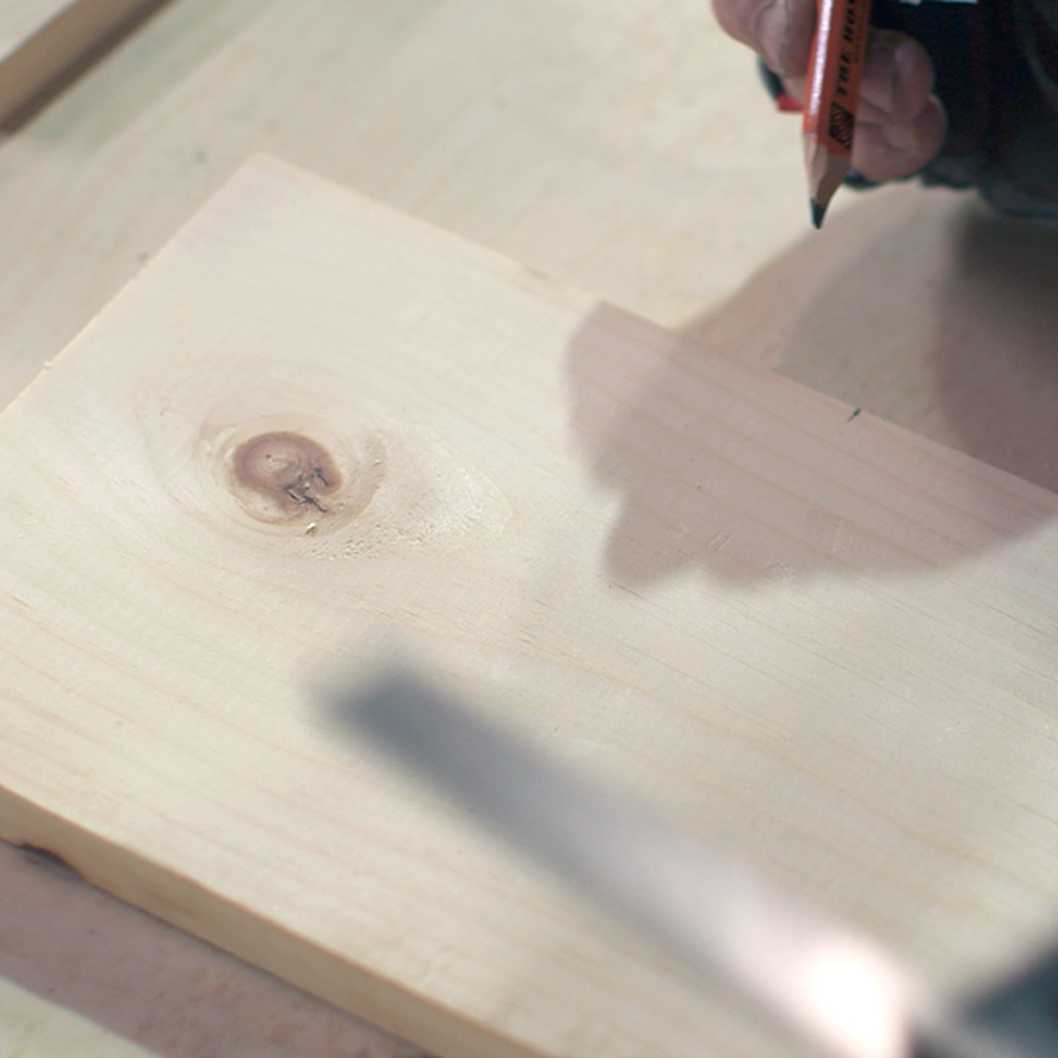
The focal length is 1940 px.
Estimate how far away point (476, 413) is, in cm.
39.2
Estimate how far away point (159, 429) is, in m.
0.388
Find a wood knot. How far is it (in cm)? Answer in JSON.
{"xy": [286, 478], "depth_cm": 38.4}
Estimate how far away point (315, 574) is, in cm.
37.0
